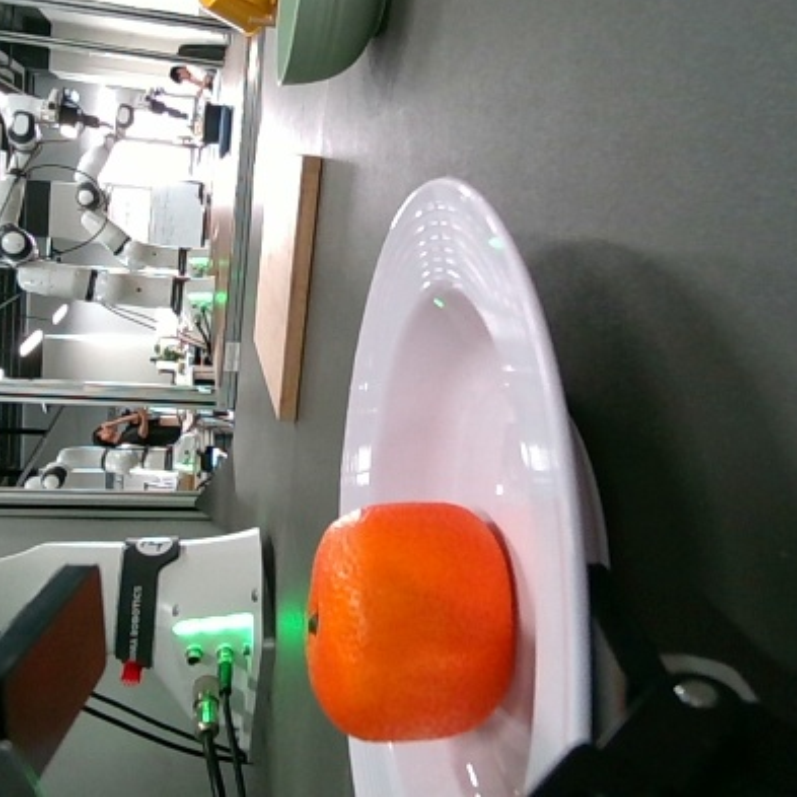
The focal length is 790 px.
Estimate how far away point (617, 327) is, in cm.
19.7
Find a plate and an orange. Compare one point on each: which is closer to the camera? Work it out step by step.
Plate: pixel (441, 331), depth ~ 26.0 cm
Orange: pixel (410, 617), depth ~ 21.4 cm
Compare the depths: 21.4 < 26.0
Closer: orange
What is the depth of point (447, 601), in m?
0.217
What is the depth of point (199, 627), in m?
0.774
